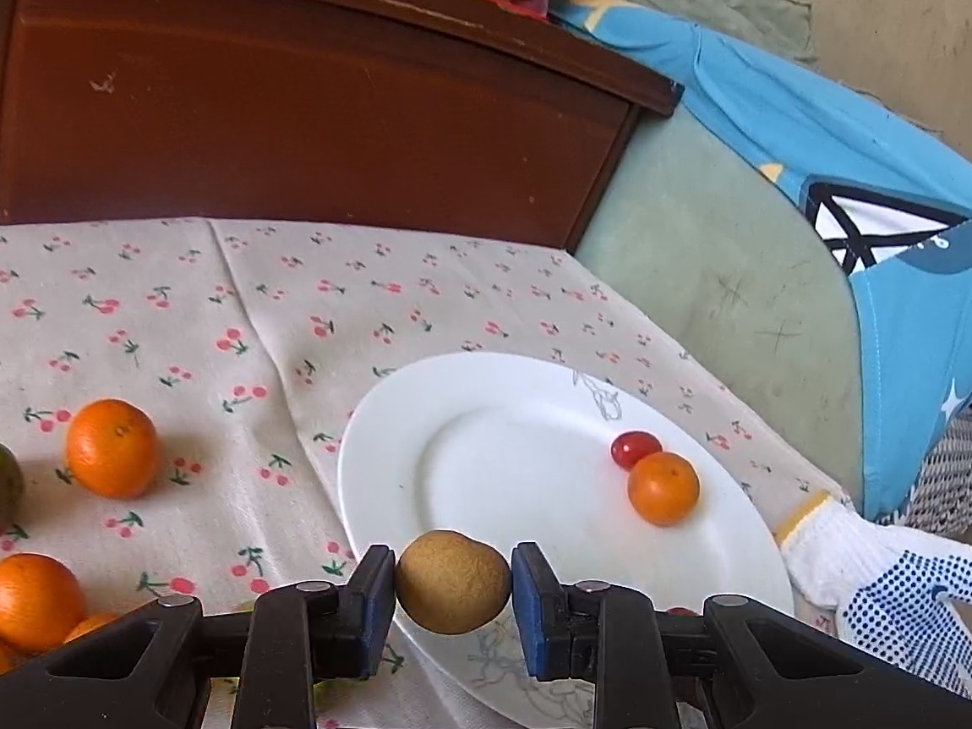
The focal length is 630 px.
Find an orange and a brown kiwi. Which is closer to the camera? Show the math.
Orange: pixel (111, 438), depth ≈ 17.5 cm
Brown kiwi: pixel (450, 576), depth ≈ 13.7 cm
Depths: 13.7 < 17.5
Answer: brown kiwi
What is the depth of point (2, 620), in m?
0.123
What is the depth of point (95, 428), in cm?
17.4
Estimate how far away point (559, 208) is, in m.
0.486
